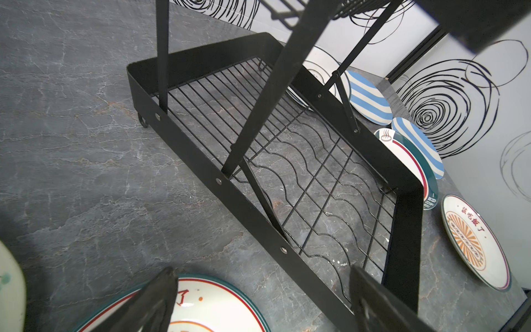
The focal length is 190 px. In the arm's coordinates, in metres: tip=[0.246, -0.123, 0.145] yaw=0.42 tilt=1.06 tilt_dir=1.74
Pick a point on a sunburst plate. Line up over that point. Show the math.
Sunburst plate: pixel (218, 298)
Where the gripper would land: (215, 279)
Gap right in the image ≈ 0.005 m
Gap up in the image ≈ -0.015 m
Image right, in the arm's axes = (cos(yaw), sin(yaw)) = (cos(0.42), sin(0.42)) = (0.913, 0.408)
Image up, in the arm's axes = (-sin(yaw), cos(yaw)) = (-0.408, 0.913)
Move = gap right × image right + gap up × image up = 0.005 × (0.913, 0.408) + (-0.015) × (-0.408, 0.913) = (0.011, -0.012) m
Goal = tip + move = (0.246, -0.123) + (0.011, -0.012) = (0.257, -0.135) m
Length of the move = √(0.011² + (-0.012)²) = 0.016 m
Lined up before the move (within 0.02 m)? 0.016 < 0.02, so yes
